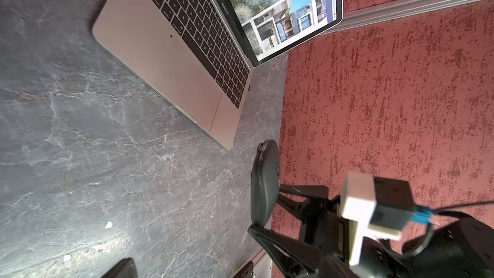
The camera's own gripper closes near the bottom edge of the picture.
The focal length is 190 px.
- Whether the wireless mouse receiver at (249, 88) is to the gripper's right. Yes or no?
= Yes.
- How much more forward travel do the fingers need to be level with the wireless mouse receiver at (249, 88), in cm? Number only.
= 44.5
